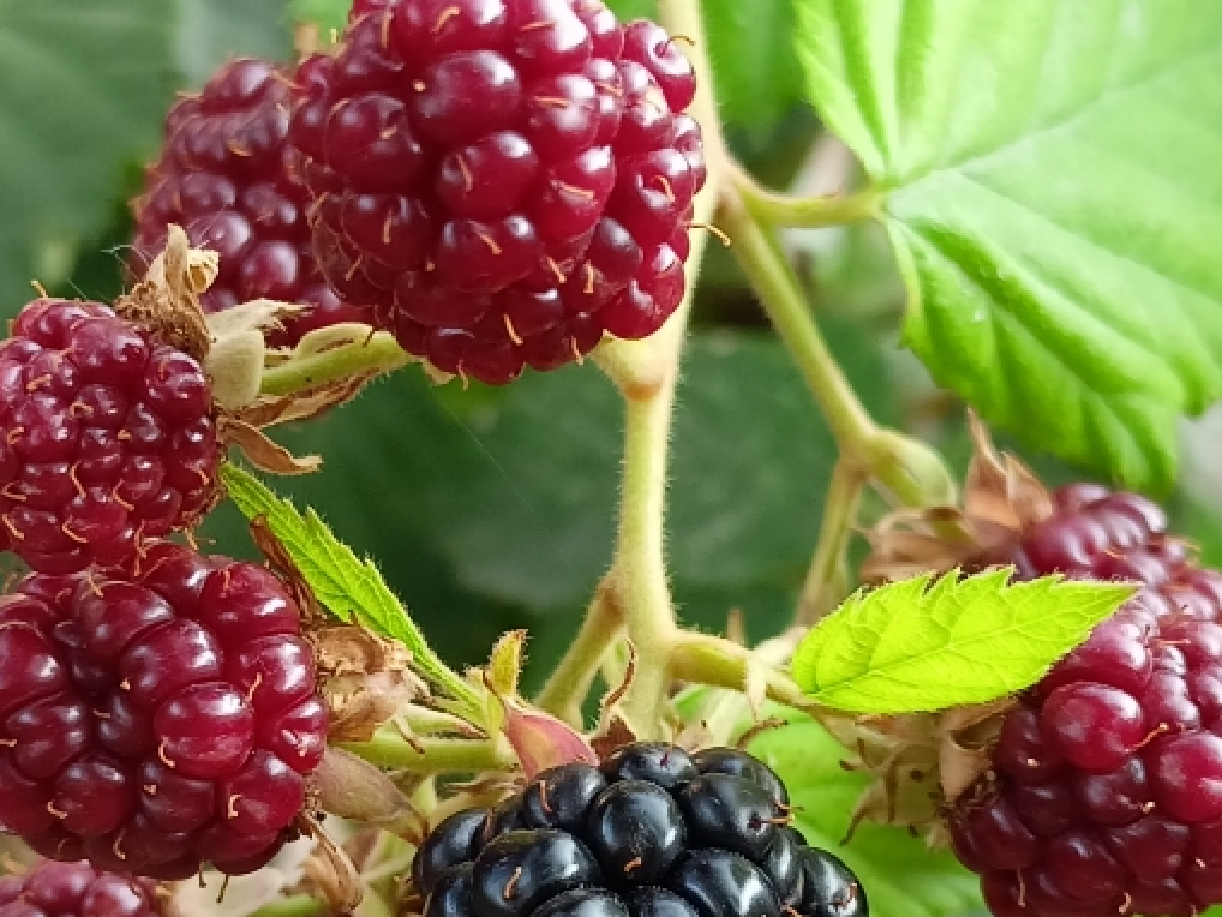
Checking pixel x=913, y=159 against the dark red fruit at x=500, y=162, the one with less depth is the dark red fruit at x=500, y=162.
Checking pixel x=1052, y=337 against pixel x=210, y=332, the one with less depth is pixel x=210, y=332.
The distance from the camera to the small green leaflet at x=947, y=639 is 11 cm.
